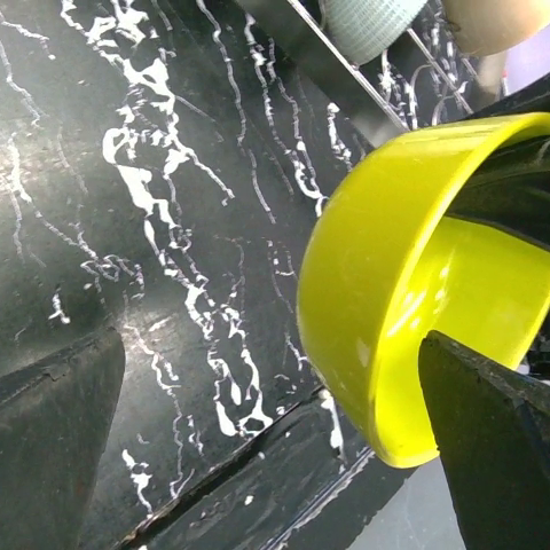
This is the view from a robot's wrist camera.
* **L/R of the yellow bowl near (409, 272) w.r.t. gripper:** right
